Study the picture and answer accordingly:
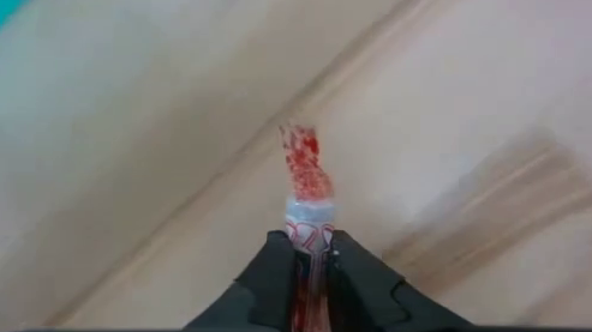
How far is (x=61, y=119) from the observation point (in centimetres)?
13.8

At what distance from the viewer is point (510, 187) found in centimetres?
12.5

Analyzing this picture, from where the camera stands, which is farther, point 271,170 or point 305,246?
point 271,170

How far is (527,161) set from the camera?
0.410 ft

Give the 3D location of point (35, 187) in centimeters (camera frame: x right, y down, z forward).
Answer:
(-9.7, 0.8, 13.8)

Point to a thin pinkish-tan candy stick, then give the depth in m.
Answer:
(305, 189), 0.110 m

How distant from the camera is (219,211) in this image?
132 mm

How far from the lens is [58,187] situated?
0.449 feet

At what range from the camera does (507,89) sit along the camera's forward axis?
0.126 meters

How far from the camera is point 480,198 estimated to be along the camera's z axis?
0.412ft

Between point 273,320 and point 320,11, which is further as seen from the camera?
point 320,11

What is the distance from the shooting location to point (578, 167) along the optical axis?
12.4 centimetres

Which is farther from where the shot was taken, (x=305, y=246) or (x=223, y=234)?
(x=223, y=234)

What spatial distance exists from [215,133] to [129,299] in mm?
67

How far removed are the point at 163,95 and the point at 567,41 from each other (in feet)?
0.428

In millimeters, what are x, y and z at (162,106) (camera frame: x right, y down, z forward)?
(-47, -21, 135)
